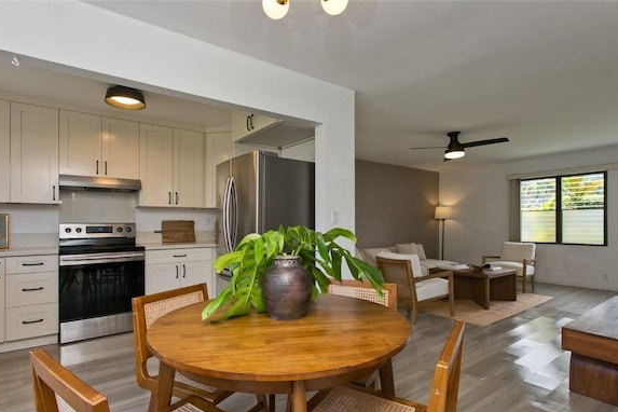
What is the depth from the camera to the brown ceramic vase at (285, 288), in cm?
131.6
